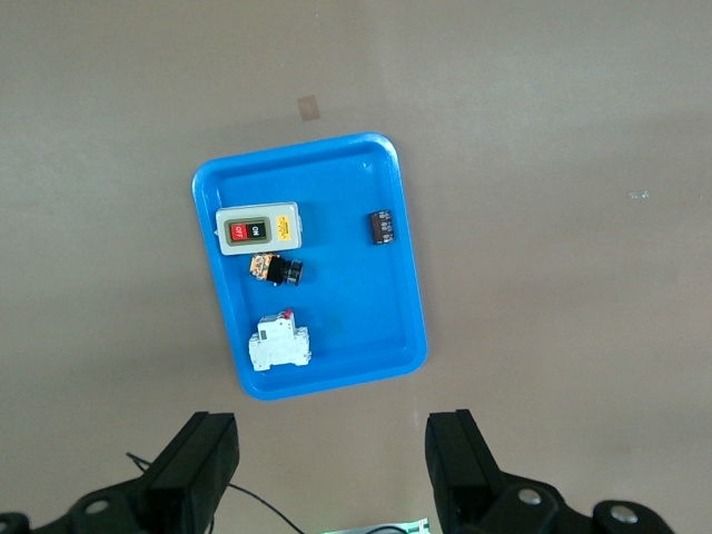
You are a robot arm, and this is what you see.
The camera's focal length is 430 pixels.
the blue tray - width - 0.262 meters
